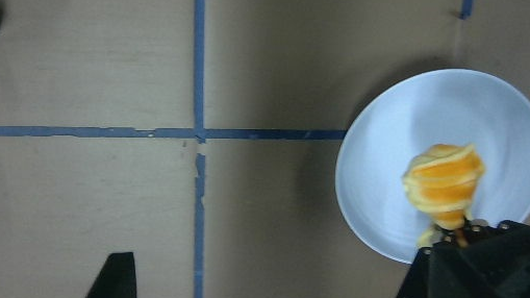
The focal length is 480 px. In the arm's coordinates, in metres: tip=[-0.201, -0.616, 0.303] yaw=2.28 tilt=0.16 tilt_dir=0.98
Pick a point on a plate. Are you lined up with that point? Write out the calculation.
Plate: pixel (445, 106)
Where the gripper would land: (240, 66)
Error right in the image ~ 0.202 m
Error up in the image ~ -0.046 m
Image right, in the arm's axes = (cos(yaw), sin(yaw)) = (cos(2.28), sin(2.28)) = (-0.651, 0.759)
Image up, in the arm's axes = (-sin(yaw), cos(yaw)) = (-0.759, -0.651)
Move = error right * image right + error up * image up = 0.202 * (-0.651, 0.759) + (-0.046) * (-0.759, -0.651) = (-0.097, 0.183) m
Target = tip + move = (-0.201, -0.616) + (-0.097, 0.183) = (-0.298, -0.433) m
Length of the move = sqrt((-0.097)**2 + 0.183**2) = 0.207 m
Lined up (within 0.02 m)? 0.207 >= 0.02, so no
